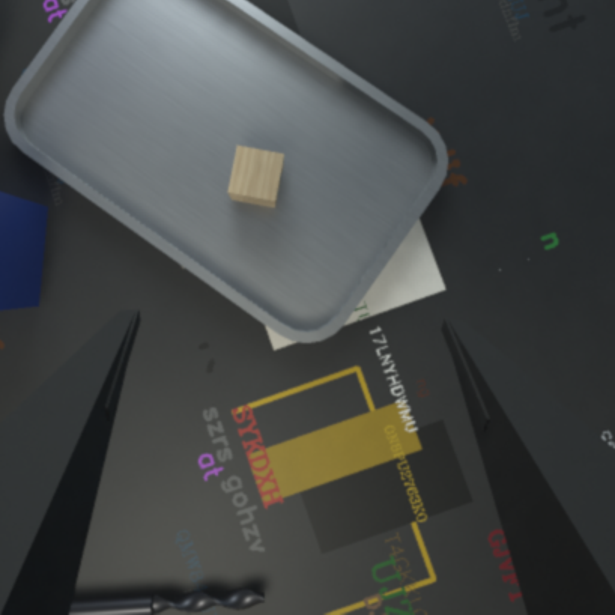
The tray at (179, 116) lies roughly 0.154 metres from the fingertips.
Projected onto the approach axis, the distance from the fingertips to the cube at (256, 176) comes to 0.105 metres.
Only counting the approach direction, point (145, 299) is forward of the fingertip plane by 0.091 metres.
